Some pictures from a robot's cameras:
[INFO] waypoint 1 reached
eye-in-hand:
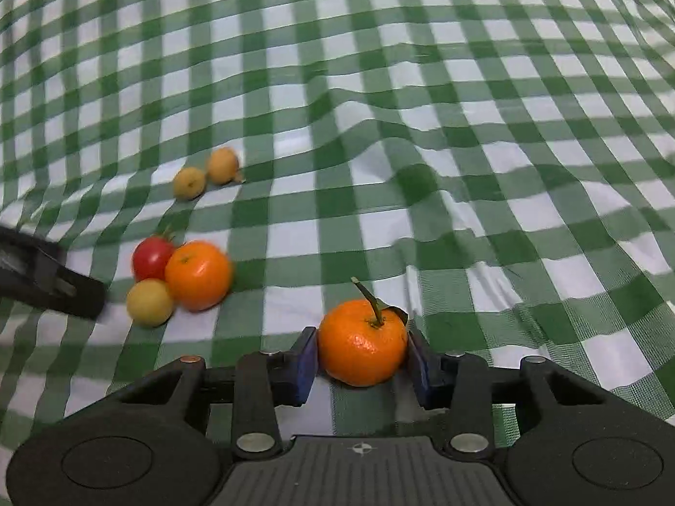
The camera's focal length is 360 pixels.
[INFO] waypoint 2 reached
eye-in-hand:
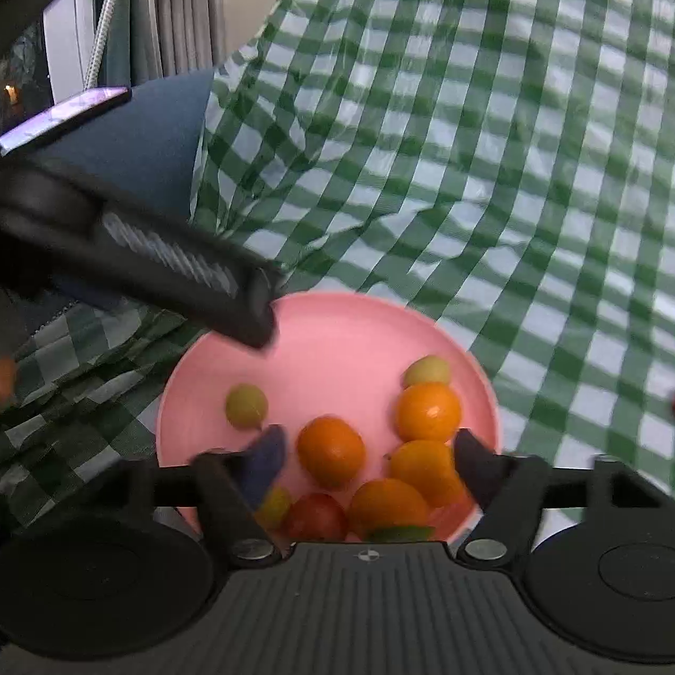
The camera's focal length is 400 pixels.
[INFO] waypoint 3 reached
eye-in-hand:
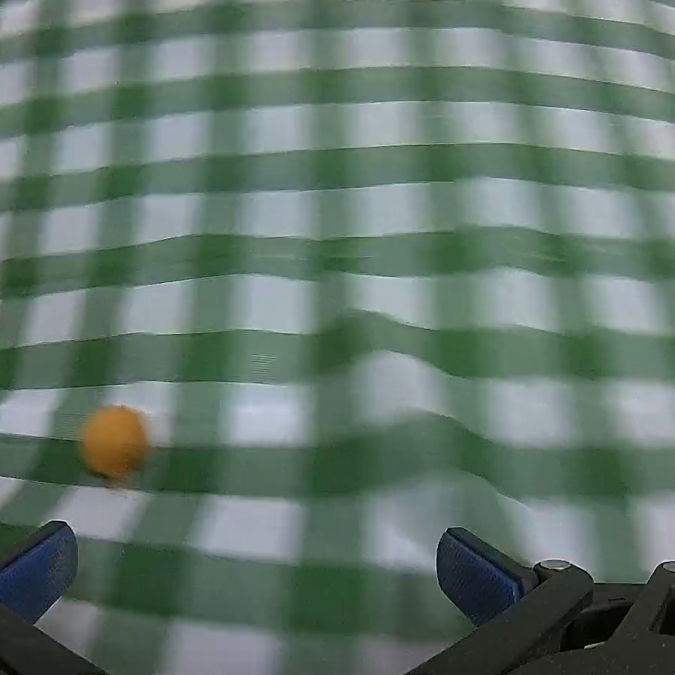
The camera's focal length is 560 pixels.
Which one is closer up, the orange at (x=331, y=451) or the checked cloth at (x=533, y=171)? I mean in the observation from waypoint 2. the orange
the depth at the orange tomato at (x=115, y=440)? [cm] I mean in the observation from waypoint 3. 21.8cm
